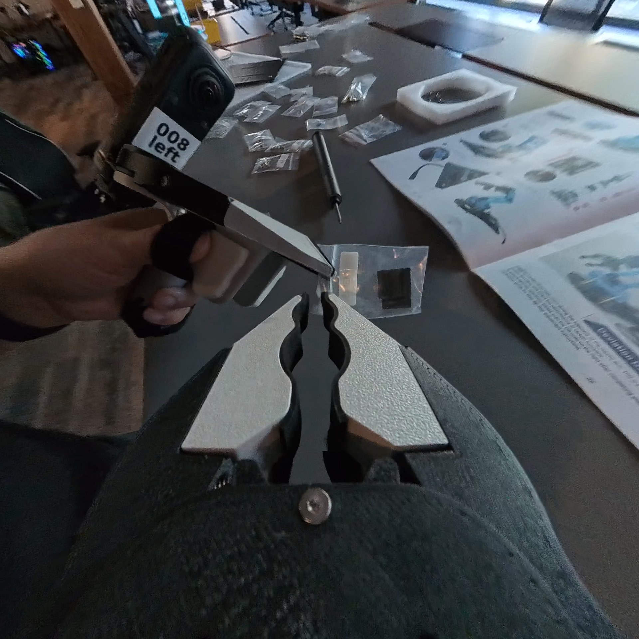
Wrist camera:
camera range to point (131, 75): 288 centimetres
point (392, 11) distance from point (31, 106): 687 centimetres
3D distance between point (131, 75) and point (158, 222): 419 centimetres
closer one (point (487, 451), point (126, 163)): Point (487, 451)
